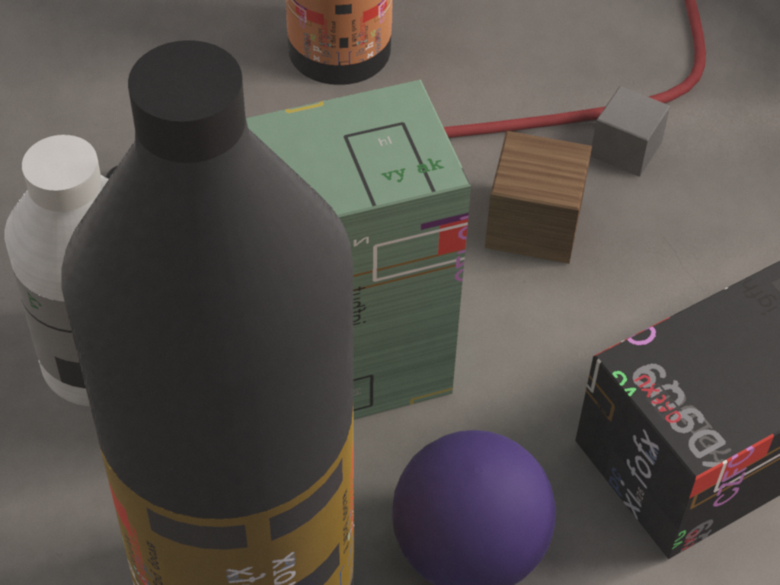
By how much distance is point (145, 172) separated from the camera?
423mm

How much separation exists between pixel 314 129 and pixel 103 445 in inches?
6.79

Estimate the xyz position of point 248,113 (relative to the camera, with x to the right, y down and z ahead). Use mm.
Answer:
(-75, -95, 830)

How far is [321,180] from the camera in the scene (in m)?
0.606

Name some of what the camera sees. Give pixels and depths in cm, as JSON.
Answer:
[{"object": "bottle", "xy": [216, 341], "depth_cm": 43.9}, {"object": "ball", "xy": [474, 510], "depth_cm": 61.3}]

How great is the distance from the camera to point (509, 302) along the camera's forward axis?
75.7cm

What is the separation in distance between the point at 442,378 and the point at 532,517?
10.7 cm

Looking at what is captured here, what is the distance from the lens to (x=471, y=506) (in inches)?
24.16

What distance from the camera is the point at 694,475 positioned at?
61.9 cm

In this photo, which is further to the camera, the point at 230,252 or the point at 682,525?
the point at 682,525

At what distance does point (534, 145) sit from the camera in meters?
0.761

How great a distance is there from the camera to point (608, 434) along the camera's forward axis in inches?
26.53

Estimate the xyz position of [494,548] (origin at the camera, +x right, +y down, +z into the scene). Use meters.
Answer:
(0.041, 0.101, 0.615)

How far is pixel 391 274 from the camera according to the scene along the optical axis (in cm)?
63.5

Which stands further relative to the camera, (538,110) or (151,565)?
(538,110)

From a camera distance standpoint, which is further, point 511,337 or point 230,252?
point 511,337

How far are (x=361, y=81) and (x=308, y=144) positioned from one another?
0.773 feet

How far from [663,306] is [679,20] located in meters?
0.205
